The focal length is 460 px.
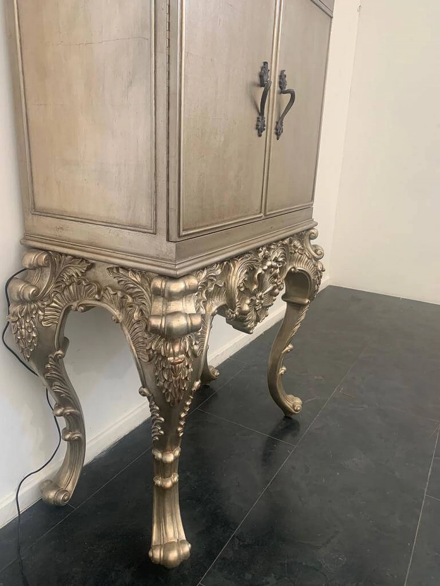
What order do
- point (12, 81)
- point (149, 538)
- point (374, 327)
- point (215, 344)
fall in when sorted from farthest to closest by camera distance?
1. point (374, 327)
2. point (215, 344)
3. point (149, 538)
4. point (12, 81)

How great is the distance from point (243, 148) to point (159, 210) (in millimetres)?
291

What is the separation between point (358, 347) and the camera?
2.50 meters

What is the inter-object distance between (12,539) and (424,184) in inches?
126

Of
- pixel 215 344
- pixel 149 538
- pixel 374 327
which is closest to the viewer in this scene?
pixel 149 538

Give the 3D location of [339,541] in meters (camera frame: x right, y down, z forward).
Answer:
(0.32, 0.67, 1.24)

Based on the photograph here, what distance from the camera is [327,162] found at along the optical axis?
322 cm

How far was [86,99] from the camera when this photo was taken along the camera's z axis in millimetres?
900

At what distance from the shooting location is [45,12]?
0.91 m

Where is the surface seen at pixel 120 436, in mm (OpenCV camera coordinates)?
(-348, 501, 1602)

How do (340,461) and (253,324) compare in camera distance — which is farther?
(340,461)

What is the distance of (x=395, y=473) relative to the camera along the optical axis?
151 cm

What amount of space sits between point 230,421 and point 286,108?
3.70 feet

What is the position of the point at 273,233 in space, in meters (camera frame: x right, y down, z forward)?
(0.14, -0.16, 1.25)

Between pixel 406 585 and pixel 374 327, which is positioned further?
pixel 374 327

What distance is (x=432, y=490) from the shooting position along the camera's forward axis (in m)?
1.45

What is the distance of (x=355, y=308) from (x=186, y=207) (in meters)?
2.51

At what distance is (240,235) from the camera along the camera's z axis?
3.57 feet

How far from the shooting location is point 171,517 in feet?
3.56

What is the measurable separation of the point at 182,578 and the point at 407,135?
313 cm

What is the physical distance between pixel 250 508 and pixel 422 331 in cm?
190

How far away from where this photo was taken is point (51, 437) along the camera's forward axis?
1338mm

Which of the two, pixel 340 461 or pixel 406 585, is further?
pixel 340 461
